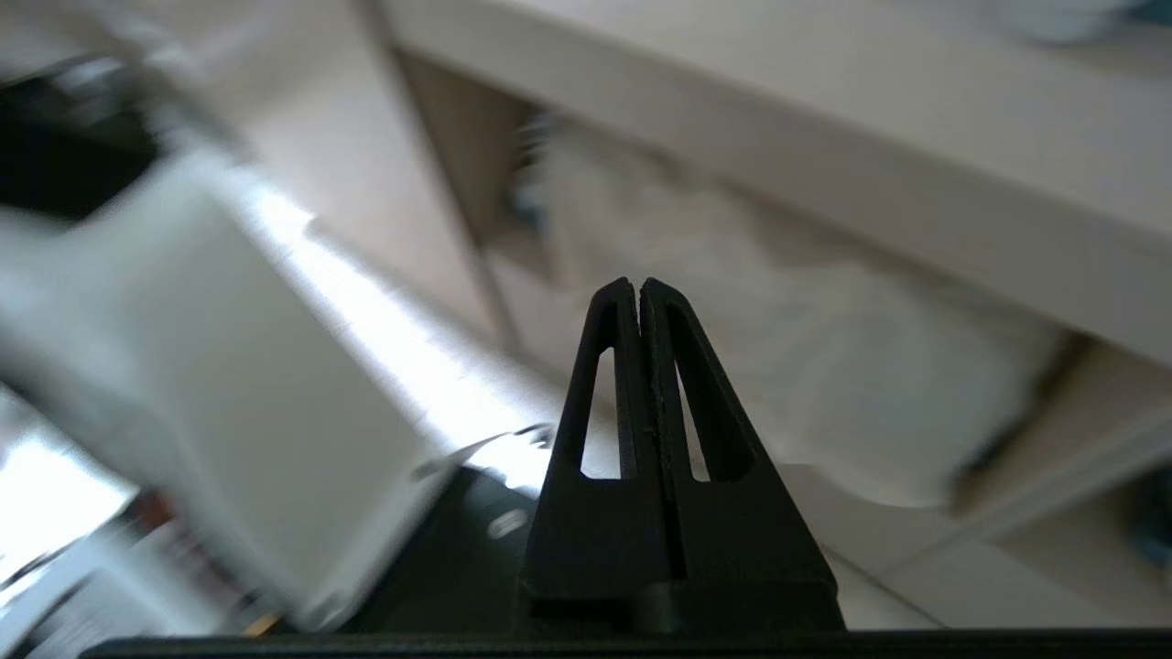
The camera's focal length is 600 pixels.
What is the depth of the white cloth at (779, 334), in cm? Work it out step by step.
True size: about 64.8 cm
Opposite edges: (546, 236), (1008, 430)
Apparent size = sqrt((1008 - 546)^2 + (430 - 236)^2) = 501 px
Distance from the camera = focal length * true size / apparent size = 600 * 64.8 / 501 = 77.6 cm
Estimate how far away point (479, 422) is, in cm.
129.6
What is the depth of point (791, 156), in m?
0.448
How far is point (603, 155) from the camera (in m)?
0.854
